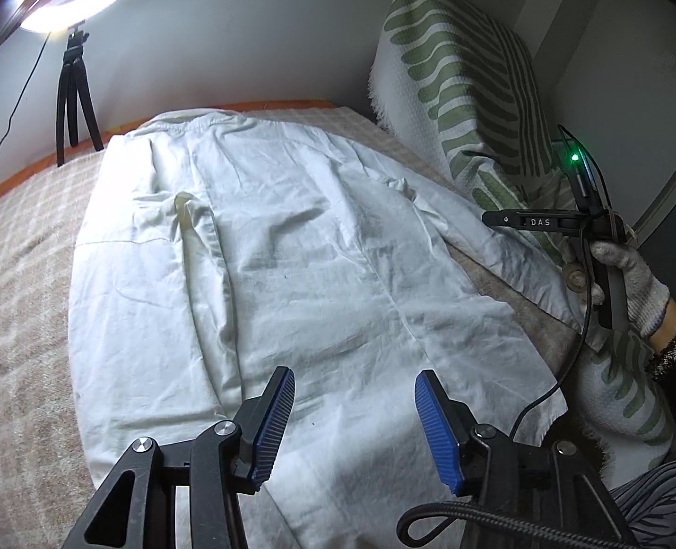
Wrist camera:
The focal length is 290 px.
Find a white long-sleeved shirt. Give the pixel, then the depth in millimetres.
Answer: (310,272), 222 mm
Tell me the distance from the camera to point (436,156). Report lengths in millimetres.
Answer: 477
